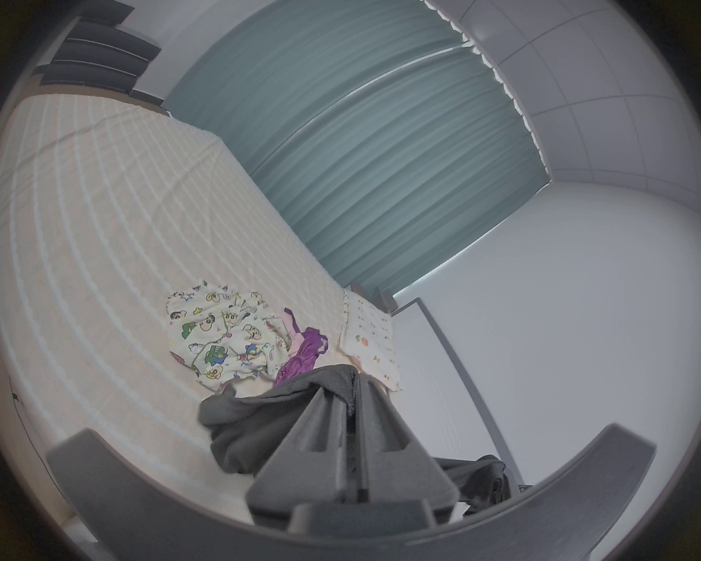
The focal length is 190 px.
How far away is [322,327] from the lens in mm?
867

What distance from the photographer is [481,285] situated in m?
1.156

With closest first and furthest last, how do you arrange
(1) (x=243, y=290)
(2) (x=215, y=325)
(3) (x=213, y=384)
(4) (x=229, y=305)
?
(3) (x=213, y=384)
(2) (x=215, y=325)
(4) (x=229, y=305)
(1) (x=243, y=290)

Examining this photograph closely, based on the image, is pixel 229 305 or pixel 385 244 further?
pixel 385 244

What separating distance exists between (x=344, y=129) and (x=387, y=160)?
16.98 inches

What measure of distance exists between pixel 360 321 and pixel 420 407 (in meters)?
0.557

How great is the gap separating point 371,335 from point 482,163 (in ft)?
5.801

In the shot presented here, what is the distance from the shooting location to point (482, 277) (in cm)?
120.8

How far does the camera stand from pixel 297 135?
1.309m

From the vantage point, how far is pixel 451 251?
5.508ft

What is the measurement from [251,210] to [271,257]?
32.1cm

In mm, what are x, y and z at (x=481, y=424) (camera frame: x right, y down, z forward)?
(516, 563, 531)

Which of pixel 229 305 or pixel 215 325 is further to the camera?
pixel 229 305

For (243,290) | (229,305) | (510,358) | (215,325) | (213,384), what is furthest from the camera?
(510,358)

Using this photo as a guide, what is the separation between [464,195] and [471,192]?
0.284 ft

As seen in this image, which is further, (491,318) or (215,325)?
(491,318)

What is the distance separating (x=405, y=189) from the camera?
4.830ft

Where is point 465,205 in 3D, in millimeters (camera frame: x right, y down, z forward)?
(1055, -677, 1498)

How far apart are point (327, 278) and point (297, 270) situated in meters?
0.353

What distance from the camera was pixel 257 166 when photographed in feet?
4.601

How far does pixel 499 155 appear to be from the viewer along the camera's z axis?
4.201 ft

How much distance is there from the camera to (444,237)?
1.629m

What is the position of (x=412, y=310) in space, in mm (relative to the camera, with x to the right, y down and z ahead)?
(483, 236, 1415)
